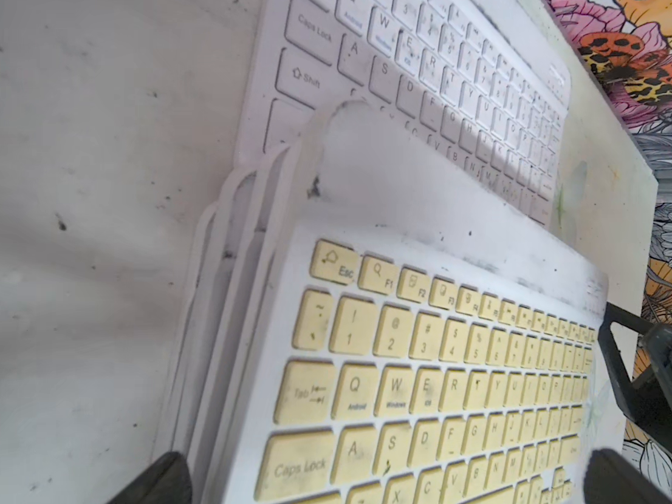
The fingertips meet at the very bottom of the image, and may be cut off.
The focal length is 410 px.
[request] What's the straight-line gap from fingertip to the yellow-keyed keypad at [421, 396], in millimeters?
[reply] 36 mm in a straight line.
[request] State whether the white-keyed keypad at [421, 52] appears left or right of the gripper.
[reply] From what I can see, right.
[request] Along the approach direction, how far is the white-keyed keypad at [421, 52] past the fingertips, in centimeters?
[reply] 14.6 cm more.
